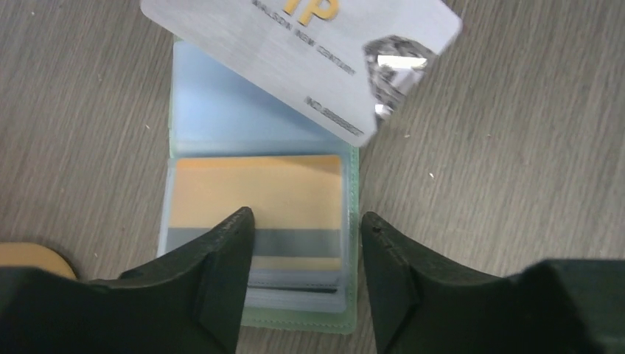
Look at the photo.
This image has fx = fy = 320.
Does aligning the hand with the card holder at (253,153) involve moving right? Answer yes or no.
no
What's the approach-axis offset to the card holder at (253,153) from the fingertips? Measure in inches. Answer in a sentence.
The fingertips would draw even with the card holder at (253,153) after a forward move of 1.2 inches.
